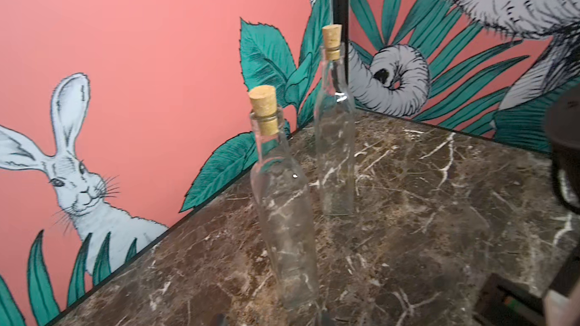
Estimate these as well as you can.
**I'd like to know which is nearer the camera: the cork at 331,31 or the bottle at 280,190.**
bottle

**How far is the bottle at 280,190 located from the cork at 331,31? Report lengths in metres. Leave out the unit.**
0.190

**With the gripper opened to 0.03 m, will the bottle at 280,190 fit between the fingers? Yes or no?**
No

